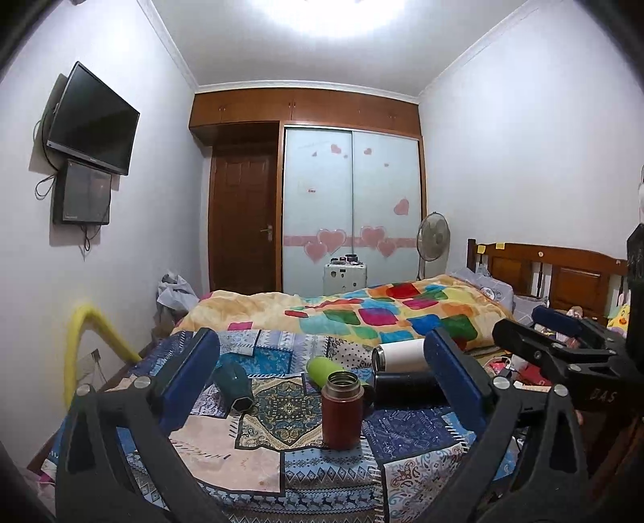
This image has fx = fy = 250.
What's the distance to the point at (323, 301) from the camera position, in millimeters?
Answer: Maybe 1335 mm.
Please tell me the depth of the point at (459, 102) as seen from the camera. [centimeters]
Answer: The camera is 161.9 cm from the point at (459, 102).
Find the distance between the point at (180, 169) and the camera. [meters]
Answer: The point at (180, 169) sits about 2.040 m away.
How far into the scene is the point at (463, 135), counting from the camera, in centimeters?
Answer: It's 167.2 cm away.
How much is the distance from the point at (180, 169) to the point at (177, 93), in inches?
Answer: Best guess: 30.8 in.
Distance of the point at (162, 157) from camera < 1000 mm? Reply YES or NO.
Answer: NO
